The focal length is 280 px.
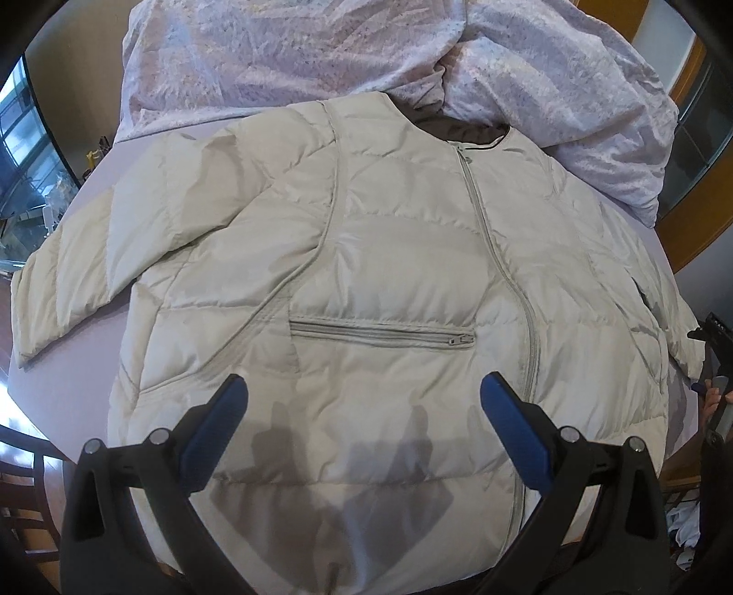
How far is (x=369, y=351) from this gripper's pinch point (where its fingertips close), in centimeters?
3.8

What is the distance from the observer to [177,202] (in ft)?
0.612

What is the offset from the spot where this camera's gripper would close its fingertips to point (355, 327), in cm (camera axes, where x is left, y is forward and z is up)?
(0.6, 3.8, 1.8)

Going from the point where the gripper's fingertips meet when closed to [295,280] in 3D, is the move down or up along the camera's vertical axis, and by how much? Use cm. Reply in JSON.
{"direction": "up", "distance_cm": 4.6}

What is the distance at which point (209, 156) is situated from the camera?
209mm

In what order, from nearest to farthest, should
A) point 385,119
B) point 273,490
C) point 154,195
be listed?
point 273,490
point 154,195
point 385,119

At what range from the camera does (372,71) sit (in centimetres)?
29.6

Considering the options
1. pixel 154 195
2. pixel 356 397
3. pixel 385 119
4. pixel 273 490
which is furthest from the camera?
pixel 385 119

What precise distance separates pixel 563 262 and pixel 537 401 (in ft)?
0.465

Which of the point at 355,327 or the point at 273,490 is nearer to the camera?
the point at 273,490

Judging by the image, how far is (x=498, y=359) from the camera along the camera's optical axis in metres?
0.170

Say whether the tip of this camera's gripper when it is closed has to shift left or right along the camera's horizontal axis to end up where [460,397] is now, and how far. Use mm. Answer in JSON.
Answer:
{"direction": "right", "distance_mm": 59}

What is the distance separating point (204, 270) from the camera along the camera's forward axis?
6.99 inches

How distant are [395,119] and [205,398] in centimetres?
34.8

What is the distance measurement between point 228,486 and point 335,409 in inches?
3.00

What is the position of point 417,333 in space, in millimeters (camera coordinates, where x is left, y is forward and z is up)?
(-33, 174, -21)

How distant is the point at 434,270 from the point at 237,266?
0.443ft

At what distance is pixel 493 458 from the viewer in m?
0.145

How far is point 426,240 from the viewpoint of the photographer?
0.685ft

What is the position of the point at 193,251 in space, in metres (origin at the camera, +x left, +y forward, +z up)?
(0.134, 0.189, 0.037)

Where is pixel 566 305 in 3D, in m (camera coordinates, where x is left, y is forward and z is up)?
(-0.165, 0.188, -0.005)

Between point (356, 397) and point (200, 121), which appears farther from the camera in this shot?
point (200, 121)

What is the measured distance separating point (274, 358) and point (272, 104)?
1.224ft

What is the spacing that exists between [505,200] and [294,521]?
334mm

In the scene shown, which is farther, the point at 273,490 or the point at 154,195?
the point at 154,195

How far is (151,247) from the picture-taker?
0.175 meters

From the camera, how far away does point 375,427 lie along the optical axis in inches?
5.77
